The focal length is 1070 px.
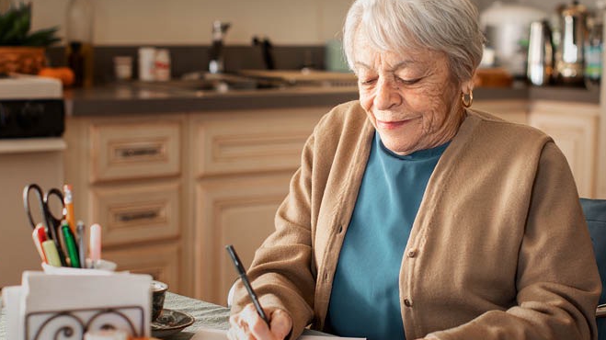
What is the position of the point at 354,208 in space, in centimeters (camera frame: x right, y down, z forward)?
(8, 6, 170)

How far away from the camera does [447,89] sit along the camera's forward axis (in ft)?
5.48

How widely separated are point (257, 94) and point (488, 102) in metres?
0.89

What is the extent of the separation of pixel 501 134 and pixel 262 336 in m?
0.53

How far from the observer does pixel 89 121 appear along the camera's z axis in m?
3.02

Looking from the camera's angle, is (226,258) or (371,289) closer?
(371,289)

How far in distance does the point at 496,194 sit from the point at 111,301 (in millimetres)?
672

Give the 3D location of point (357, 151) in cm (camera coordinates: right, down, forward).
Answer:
(9, -3, 174)

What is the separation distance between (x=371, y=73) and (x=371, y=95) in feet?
0.11

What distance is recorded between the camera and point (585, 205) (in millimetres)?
1877

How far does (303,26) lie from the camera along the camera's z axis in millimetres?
4193

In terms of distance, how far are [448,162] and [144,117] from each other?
1.62m

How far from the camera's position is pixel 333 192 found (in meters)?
1.71

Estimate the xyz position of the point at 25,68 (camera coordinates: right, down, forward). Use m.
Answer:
(-0.84, -0.31, 3.29)

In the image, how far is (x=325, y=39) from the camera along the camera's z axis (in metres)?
4.23

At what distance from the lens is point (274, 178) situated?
3.35 metres

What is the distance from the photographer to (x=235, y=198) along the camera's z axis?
3.28 m

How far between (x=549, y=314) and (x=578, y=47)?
8.18 ft

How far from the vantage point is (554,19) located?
14.1ft

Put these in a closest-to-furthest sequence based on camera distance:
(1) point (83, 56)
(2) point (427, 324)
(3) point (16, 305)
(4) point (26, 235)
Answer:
(3) point (16, 305)
(2) point (427, 324)
(4) point (26, 235)
(1) point (83, 56)

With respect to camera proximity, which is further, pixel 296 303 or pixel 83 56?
pixel 83 56

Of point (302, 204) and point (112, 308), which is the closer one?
point (112, 308)

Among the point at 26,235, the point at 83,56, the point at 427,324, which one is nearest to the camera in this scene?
the point at 427,324
